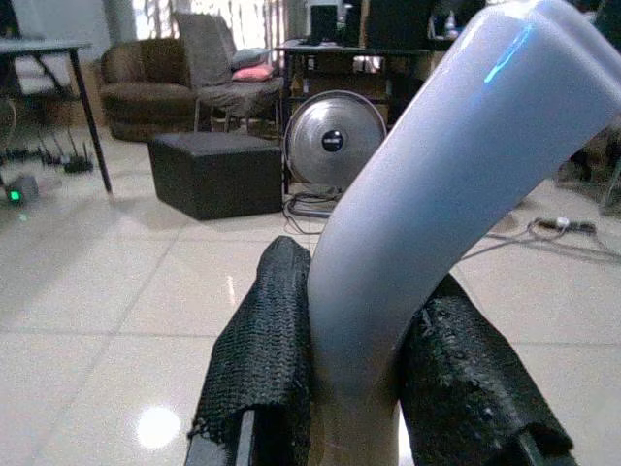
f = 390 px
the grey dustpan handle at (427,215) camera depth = 0.06 metres
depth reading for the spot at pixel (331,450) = 0.08 metres
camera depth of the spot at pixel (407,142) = 0.06 metres
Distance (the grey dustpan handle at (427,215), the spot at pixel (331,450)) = 0.05 metres
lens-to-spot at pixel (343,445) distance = 0.08 metres
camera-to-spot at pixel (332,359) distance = 0.07 metres
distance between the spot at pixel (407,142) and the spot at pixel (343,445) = 0.06 metres
